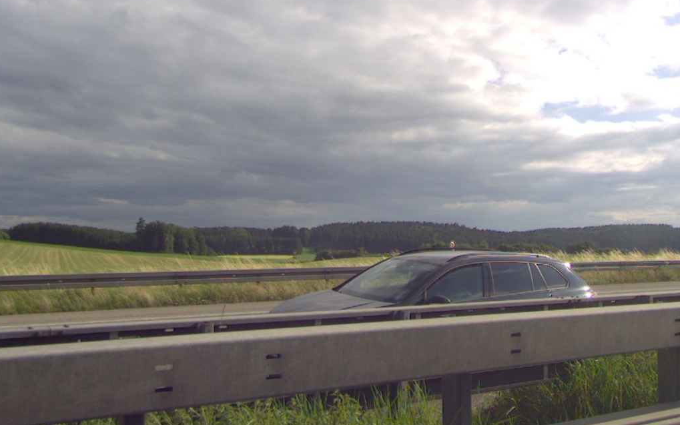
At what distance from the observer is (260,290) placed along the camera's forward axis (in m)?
16.5

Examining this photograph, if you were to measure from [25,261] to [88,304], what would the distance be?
193 centimetres

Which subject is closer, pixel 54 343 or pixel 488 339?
pixel 488 339

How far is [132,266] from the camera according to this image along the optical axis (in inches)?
599

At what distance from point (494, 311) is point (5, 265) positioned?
12559 millimetres

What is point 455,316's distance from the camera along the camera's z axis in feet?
16.7

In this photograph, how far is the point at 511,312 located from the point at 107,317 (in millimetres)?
8472

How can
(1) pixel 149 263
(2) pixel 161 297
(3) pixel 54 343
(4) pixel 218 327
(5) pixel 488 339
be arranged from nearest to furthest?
(5) pixel 488 339 < (3) pixel 54 343 < (4) pixel 218 327 < (2) pixel 161 297 < (1) pixel 149 263

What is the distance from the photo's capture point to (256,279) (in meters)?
16.7

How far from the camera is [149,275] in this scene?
15432mm

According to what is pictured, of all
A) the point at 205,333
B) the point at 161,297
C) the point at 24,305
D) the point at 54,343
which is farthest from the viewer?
the point at 161,297

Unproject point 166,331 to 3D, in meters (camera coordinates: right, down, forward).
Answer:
(-2.71, 1.80, 10.33)

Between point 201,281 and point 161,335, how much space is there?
600cm

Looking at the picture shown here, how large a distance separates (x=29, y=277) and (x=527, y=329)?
35.9 feet

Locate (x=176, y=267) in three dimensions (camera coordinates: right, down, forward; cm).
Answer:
(-389, 126, 1575)

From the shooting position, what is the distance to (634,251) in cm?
2428

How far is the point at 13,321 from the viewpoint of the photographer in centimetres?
1122

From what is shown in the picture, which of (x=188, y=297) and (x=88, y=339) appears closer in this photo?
(x=88, y=339)

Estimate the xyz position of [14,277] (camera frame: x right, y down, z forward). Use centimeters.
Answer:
(-694, 134, 1415)

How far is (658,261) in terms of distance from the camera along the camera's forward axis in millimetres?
24203

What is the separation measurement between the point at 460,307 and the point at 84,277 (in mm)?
11731

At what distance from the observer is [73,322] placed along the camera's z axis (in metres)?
11.1

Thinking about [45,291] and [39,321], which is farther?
[45,291]
